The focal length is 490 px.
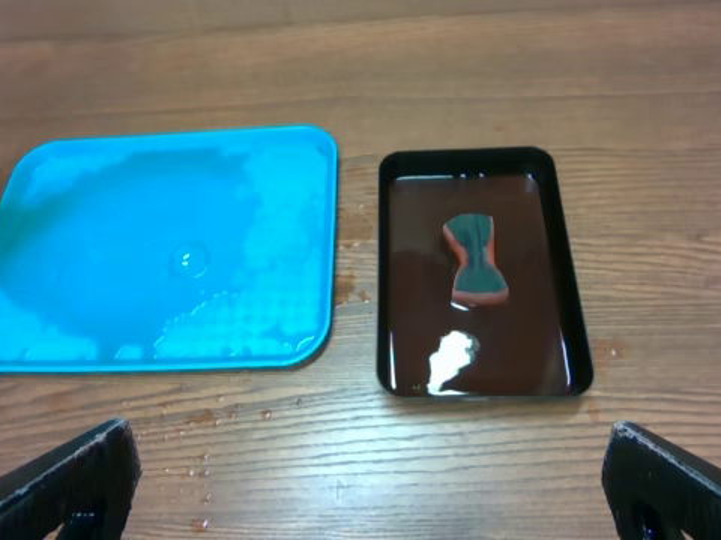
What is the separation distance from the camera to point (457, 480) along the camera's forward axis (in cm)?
41.6

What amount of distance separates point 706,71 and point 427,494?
23.95 inches

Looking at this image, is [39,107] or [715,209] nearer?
[715,209]

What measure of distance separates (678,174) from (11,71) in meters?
0.926

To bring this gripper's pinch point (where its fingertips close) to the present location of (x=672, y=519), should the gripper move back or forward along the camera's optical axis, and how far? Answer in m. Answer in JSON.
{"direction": "back", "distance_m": 0.020}

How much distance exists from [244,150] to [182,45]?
247 millimetres

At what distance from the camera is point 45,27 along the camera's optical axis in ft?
2.482

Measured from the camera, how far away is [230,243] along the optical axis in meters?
0.549

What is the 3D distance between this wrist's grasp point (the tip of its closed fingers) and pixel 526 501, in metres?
0.372

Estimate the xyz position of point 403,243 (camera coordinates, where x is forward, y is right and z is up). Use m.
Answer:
(0.523, 0.046, 0.028)

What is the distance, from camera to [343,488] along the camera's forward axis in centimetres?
42.3

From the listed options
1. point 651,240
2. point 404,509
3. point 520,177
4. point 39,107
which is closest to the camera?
point 404,509

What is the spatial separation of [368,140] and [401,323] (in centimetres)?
24.5

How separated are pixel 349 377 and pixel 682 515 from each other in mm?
405

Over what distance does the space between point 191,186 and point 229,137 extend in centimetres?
8.0

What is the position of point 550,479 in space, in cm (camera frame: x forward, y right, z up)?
(40.8, 16.1, -17.7)

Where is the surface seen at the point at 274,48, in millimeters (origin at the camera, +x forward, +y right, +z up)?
(698, -124, 319)

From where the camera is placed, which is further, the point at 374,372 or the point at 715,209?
the point at 715,209

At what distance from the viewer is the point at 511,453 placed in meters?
0.420

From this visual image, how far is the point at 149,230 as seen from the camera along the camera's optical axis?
569 mm

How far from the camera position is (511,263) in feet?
1.640

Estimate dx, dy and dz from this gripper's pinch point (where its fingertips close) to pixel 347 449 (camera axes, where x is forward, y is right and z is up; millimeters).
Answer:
(342, -13, -126)

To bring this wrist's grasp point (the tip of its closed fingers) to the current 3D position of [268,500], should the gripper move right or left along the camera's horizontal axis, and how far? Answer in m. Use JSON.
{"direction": "left", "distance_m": 0.082}

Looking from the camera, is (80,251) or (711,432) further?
(80,251)

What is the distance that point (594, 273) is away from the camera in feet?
1.602

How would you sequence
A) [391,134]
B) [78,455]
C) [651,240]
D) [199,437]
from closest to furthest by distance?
[78,455] < [199,437] < [651,240] < [391,134]

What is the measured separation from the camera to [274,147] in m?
0.607
